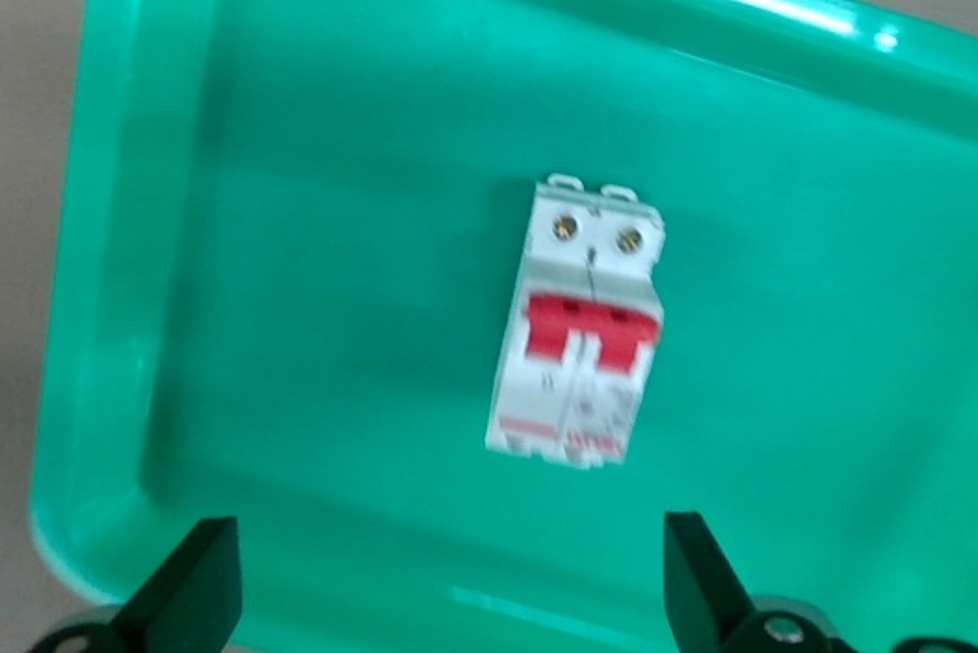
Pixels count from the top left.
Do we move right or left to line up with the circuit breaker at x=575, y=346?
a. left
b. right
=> b
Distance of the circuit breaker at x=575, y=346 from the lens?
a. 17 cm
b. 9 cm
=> a
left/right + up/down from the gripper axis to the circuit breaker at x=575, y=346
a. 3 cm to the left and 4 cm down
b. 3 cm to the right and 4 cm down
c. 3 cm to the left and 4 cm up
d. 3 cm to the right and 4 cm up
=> d
